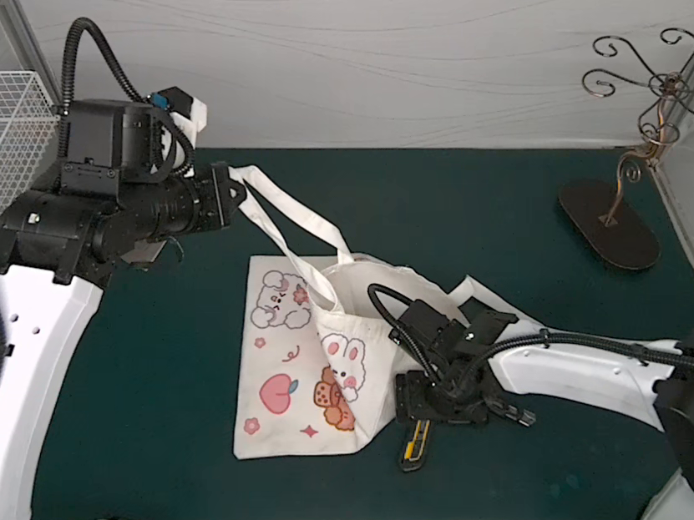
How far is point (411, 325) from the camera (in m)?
0.718
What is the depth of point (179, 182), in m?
0.594
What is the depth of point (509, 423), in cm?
88.5
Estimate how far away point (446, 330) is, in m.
0.713
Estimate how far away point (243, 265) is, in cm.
105.7
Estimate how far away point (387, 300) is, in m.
0.816
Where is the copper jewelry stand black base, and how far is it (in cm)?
(590, 208), 111.1 cm
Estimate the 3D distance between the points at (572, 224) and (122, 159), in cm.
85.0
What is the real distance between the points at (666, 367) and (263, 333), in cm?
62.3
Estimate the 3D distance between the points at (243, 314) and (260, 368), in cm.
10.5
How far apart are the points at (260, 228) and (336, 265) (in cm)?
15.9
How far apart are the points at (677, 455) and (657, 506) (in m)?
0.181
